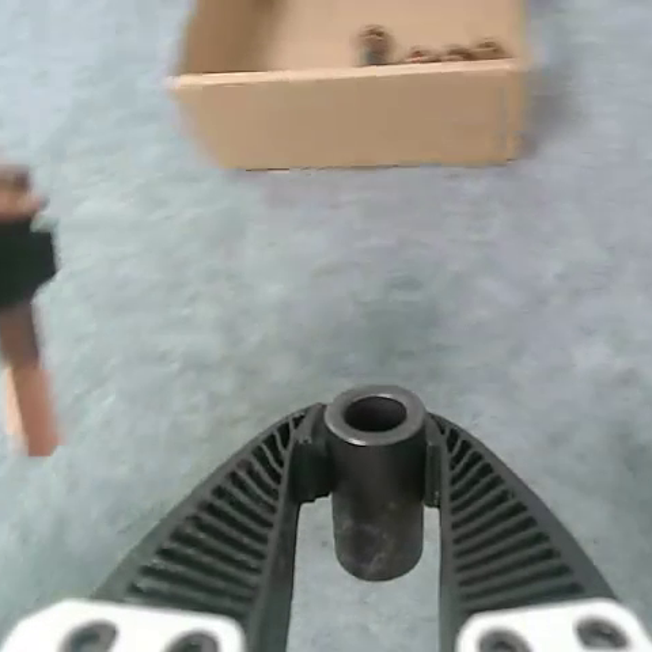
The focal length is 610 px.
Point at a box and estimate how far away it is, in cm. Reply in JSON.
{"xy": [272, 88], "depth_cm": 32.1}
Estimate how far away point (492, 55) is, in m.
0.384
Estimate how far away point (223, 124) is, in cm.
34.8
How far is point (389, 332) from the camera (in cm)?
31.5
